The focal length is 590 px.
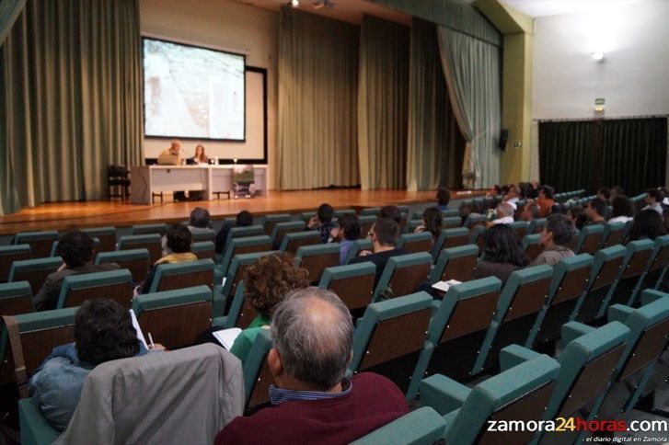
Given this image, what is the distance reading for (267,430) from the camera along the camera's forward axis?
1.26 metres

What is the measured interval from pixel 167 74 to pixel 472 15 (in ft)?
23.5

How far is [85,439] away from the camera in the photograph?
1.47 m

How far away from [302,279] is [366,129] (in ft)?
41.4

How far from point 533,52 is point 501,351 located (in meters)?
14.0

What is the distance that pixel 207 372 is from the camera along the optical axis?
65.5 inches

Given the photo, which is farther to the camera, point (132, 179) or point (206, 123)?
point (206, 123)

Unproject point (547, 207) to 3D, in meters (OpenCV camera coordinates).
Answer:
(2.95, -0.21, 8.16)

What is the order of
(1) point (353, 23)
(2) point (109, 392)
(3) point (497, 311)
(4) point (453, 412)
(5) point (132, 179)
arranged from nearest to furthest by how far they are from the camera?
(2) point (109, 392)
(4) point (453, 412)
(3) point (497, 311)
(5) point (132, 179)
(1) point (353, 23)

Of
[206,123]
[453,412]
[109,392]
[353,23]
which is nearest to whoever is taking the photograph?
[109,392]

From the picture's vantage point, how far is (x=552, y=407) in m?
2.01

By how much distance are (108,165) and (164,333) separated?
8498 millimetres

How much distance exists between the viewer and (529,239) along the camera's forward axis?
497 cm

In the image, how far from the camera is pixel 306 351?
1.41 metres

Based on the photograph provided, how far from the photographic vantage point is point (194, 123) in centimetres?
1198

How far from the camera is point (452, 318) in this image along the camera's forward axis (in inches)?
114

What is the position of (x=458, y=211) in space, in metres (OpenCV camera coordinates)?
(1.61, -0.14, 7.64)

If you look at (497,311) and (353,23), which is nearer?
(497,311)

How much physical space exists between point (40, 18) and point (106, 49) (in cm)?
114

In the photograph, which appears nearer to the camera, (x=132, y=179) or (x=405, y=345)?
(x=405, y=345)

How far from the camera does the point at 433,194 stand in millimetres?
13109

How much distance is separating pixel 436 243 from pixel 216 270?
2059mm

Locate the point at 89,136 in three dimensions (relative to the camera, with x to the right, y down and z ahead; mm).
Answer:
(-4342, -1526, 10438)
